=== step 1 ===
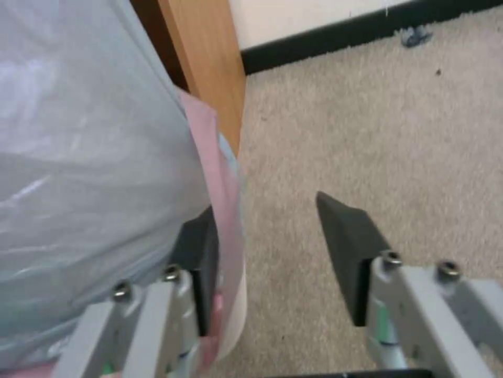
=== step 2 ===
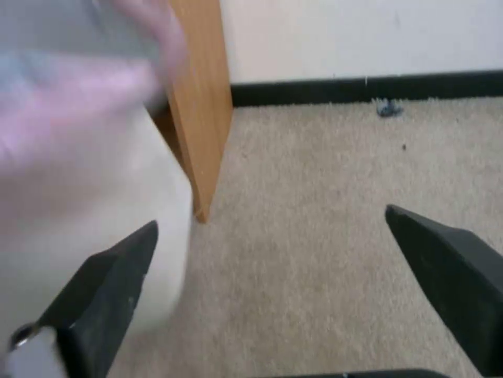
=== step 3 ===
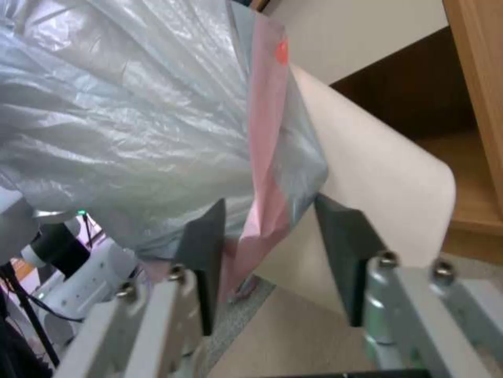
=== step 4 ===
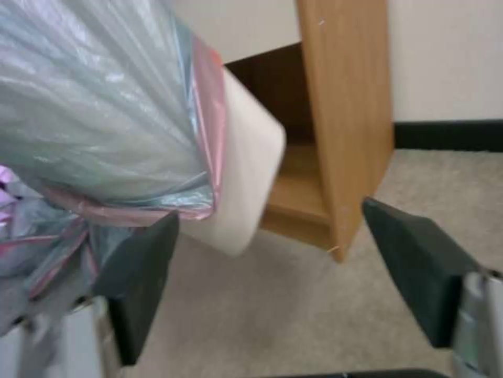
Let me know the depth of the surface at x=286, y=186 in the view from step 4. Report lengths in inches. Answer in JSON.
{"answer_in": 21.7}

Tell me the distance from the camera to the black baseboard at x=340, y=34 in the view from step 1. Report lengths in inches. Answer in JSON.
{"answer_in": 26.1}

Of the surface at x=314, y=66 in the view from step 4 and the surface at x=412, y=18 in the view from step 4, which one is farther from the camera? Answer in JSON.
{"answer": "surface at x=412, y=18 in the view from step 4"}

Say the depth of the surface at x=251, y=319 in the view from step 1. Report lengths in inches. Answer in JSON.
{"answer_in": 13.5}

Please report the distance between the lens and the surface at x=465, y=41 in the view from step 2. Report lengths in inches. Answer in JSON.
{"answer_in": 24.8}

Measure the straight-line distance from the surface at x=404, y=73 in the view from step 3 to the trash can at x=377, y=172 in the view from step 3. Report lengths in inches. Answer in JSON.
{"answer_in": 25.2}

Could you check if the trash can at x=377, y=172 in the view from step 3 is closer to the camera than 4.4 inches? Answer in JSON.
{"answer": false}

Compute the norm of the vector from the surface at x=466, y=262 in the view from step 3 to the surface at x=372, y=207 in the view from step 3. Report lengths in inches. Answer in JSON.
{"answer_in": 14.6}

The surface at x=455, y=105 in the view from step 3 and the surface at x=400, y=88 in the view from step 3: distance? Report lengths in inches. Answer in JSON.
{"answer_in": 5.5}

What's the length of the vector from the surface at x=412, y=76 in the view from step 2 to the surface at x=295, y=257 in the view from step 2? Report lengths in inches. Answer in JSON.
{"answer_in": 21.4}

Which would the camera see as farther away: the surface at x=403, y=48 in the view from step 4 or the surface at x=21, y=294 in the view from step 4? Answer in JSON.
{"answer": "surface at x=21, y=294 in the view from step 4"}

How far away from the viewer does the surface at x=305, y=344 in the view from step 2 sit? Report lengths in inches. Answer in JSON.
{"answer_in": 13.8}

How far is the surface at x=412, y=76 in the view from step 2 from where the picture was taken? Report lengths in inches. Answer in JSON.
{"answer_in": 27.1}

